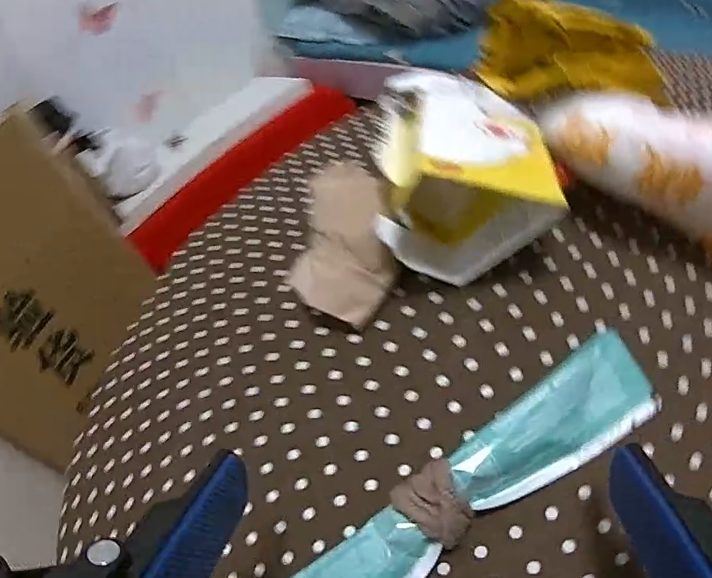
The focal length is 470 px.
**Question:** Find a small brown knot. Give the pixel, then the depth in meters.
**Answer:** <432, 504>, 0.11 m

